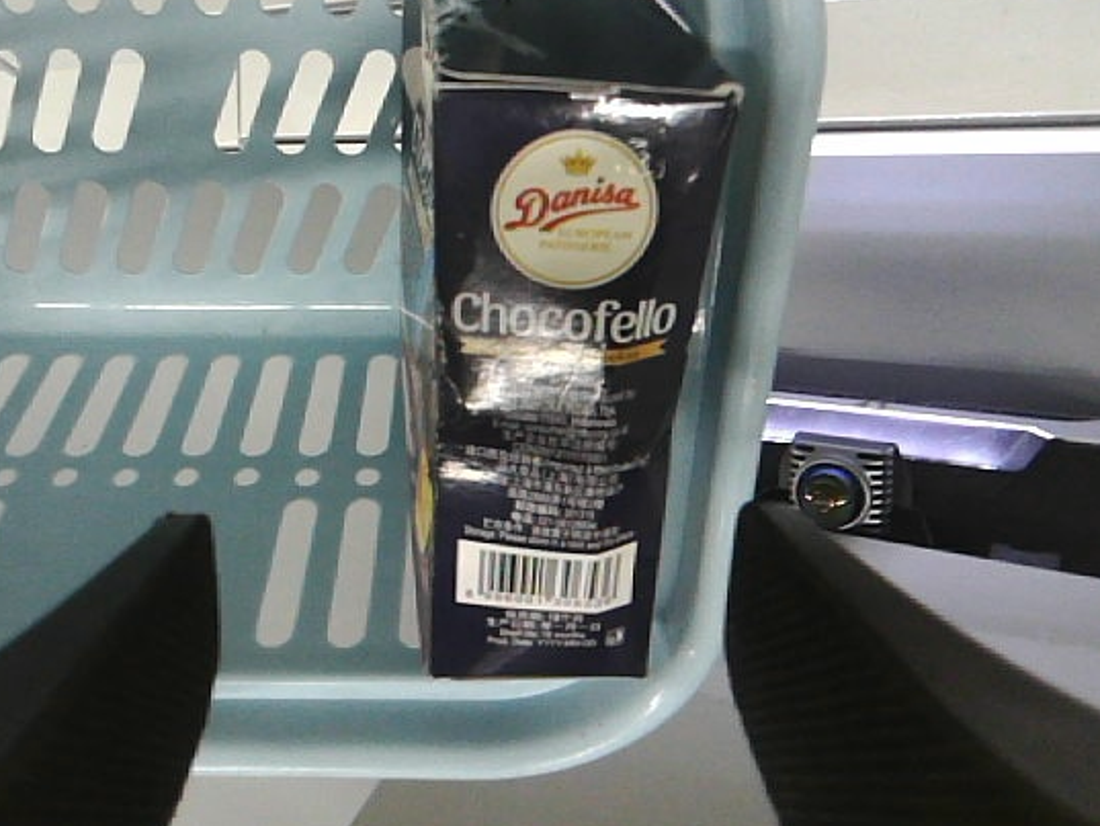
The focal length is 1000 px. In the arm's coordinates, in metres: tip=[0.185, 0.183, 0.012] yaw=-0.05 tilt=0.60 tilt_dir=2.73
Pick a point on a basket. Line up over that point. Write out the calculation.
Basket: pixel (58, 279)
Where the gripper would land: (641, 465)
Offset right in the image ≈ -0.224 m
Offset up in the image ≈ 0.008 m
Image right, in the arm's axes = (cos(yaw), sin(yaw)) = (cos(-0.05), sin(-0.05)) = (0.999, -0.050)
Image up, in the arm's axes = (-sin(yaw), cos(yaw)) = (0.050, 0.999)
Move = offset right × image right + offset up × image up = -0.224 × (0.999, -0.050) + 0.008 × (0.050, 0.999) = (-0.223, 0.019) m
New position = tip + move = (0.185, 0.183) + (-0.223, 0.019) = (-0.038, 0.202) m
Distance to move = √((-0.223)² + 0.019²) = 0.224 m
Lined up before moving (within 0.02 m)? 0.224 ≥ 0.02, so no
